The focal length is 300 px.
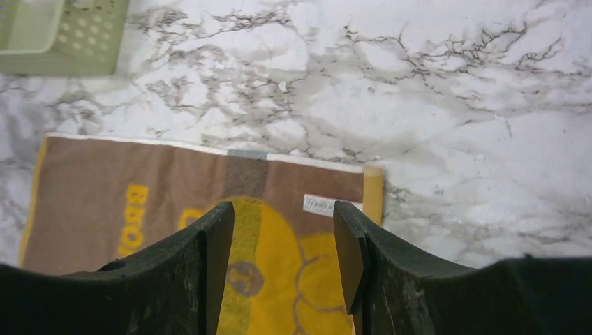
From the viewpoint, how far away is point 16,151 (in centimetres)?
47.0

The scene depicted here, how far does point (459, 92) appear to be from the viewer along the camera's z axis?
0.815 feet

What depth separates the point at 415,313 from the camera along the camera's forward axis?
0.055m

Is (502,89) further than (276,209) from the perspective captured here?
No

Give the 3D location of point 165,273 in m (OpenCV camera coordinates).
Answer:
(-0.031, 0.024, 0.071)

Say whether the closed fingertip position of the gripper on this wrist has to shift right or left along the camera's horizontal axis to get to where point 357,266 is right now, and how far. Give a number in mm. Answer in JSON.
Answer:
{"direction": "right", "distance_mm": 26}

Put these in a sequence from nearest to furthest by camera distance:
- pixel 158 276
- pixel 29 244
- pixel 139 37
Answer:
pixel 158 276, pixel 139 37, pixel 29 244

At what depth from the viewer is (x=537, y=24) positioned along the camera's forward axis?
9.17 inches

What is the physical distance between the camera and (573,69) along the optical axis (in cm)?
22.2

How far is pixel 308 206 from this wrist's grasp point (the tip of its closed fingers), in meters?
0.138

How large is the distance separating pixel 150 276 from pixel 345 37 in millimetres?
283

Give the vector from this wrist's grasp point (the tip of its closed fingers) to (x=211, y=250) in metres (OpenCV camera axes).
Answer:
(-0.024, 0.010, -0.043)

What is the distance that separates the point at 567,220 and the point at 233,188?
0.280m

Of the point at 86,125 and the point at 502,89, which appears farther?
the point at 86,125

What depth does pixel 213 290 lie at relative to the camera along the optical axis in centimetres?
11.0

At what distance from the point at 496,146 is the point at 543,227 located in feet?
0.218

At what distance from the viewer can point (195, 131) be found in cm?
34.4

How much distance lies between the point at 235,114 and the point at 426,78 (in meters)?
0.192

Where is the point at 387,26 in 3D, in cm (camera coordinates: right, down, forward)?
(8.2, -13.1, 27.6)

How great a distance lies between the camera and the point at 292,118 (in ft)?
0.989

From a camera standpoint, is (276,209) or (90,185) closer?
(276,209)

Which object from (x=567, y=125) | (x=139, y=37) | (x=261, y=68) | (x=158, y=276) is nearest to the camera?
(x=158, y=276)

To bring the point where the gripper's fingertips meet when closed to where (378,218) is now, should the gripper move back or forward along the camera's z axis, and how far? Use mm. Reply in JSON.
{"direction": "forward", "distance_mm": 110}

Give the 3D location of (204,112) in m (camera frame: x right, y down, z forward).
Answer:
(-0.106, -0.065, 0.342)

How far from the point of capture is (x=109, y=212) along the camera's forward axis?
1.249 feet

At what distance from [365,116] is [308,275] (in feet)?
0.505

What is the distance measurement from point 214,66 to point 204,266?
29.4 cm
